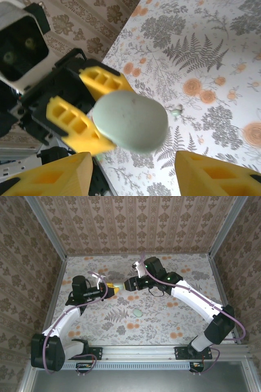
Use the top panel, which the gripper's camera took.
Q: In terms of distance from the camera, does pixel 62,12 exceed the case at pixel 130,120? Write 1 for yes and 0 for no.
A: 1
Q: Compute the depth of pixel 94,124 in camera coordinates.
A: About 12.5 cm.
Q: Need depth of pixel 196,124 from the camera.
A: About 32.8 cm.
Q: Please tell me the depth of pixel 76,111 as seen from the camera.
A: About 13.0 cm.
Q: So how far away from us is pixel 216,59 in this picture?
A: About 33.8 cm.
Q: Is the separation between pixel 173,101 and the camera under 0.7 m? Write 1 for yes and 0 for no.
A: 1
